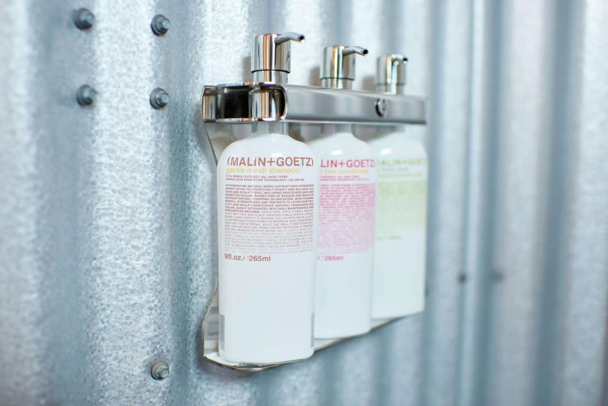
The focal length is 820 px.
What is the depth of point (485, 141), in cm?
77.8
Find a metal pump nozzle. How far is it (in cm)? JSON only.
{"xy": [272, 56], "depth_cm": 54.8}
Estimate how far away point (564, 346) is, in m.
0.768
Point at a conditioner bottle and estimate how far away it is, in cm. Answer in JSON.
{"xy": [345, 216], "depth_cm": 59.3}
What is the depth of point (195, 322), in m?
0.579
